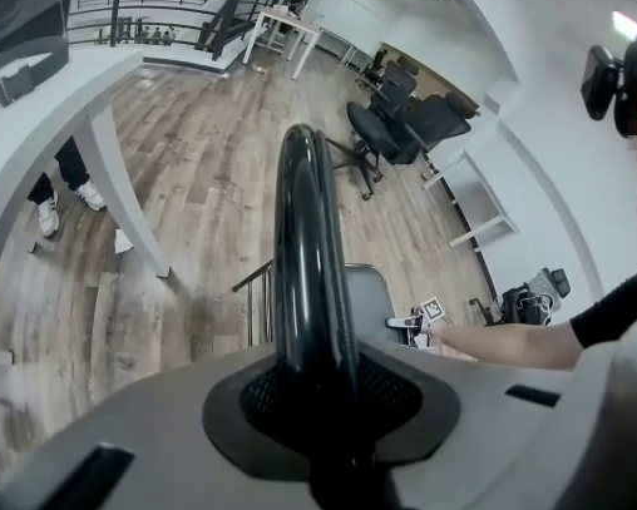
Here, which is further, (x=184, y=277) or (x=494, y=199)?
(x=494, y=199)

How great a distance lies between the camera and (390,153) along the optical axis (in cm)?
117.1

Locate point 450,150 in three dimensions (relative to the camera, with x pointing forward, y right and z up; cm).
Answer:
(261.1, 231.1, 181.2)

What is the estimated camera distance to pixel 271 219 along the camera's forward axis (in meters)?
1.028

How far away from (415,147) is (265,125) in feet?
3.863

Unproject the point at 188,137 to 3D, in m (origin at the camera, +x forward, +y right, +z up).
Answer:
(0.954, -0.840, 0.744)

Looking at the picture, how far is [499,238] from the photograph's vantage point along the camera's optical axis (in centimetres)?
207.4

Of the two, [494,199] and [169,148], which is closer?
[169,148]

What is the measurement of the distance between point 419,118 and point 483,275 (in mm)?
2394

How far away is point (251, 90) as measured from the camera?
145.6 cm

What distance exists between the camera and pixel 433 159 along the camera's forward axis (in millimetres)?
2925

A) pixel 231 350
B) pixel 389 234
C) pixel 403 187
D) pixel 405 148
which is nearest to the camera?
pixel 231 350

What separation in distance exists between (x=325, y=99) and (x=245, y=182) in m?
2.061

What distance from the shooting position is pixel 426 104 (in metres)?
1.189

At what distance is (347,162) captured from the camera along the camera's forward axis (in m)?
1.451

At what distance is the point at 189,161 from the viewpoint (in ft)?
2.977

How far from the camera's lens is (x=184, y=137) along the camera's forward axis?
0.941 metres

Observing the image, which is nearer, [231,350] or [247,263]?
[231,350]

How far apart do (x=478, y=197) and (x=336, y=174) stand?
2534 mm

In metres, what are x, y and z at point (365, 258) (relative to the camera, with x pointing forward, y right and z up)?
(1.242, 0.315, -0.026)

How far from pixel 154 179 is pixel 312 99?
208.5cm

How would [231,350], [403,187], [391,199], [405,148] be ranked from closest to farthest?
[231,350] < [405,148] < [391,199] < [403,187]

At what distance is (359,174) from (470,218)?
222.7cm
